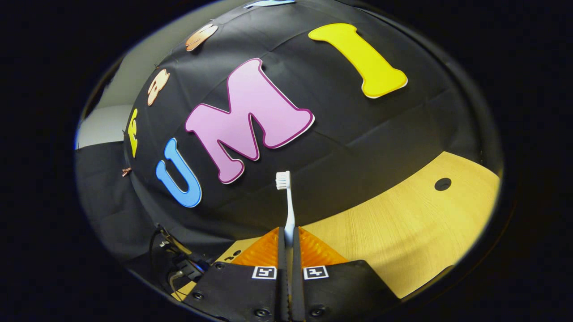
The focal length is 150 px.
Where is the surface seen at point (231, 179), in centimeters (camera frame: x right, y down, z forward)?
(-17.6, 5.4, 43.2)

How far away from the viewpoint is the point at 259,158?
15.23 inches

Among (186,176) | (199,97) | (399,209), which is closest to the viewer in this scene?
(399,209)

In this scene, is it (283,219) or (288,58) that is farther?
(283,219)

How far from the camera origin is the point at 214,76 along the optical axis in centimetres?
33.0

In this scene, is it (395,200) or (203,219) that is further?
(203,219)

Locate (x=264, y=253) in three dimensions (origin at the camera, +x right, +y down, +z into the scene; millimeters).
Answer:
(-17, 75, 87)

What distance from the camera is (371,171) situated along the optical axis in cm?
34.4

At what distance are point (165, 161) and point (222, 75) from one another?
0.466 meters

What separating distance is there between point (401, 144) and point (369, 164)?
0.387ft

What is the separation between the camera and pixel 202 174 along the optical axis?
0.451m

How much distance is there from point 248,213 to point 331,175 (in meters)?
0.343

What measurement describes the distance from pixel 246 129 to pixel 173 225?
2.976 feet

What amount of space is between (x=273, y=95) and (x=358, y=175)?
0.325m

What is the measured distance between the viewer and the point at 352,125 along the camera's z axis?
0.309 metres

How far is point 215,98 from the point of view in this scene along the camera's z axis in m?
0.352

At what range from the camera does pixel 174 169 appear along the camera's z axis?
1.535ft

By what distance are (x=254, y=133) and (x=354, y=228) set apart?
15.52 inches

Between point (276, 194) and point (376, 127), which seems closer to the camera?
point (376, 127)

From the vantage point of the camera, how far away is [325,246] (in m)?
0.095

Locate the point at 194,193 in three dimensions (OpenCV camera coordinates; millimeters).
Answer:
(-384, 138, 496)

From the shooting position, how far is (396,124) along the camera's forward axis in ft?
0.906

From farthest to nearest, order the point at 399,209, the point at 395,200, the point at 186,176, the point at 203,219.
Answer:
the point at 203,219 > the point at 186,176 > the point at 395,200 > the point at 399,209
